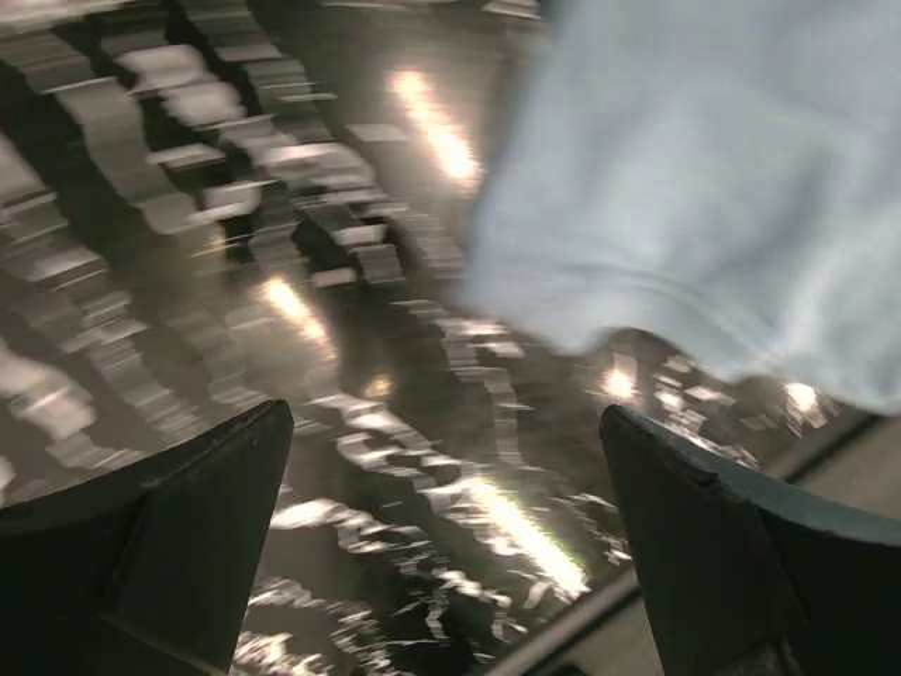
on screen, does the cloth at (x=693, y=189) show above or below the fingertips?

Above.

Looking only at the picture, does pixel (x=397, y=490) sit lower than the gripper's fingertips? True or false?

True.

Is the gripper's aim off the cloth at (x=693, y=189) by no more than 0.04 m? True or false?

False.

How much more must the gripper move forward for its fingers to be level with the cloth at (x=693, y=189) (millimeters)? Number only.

108

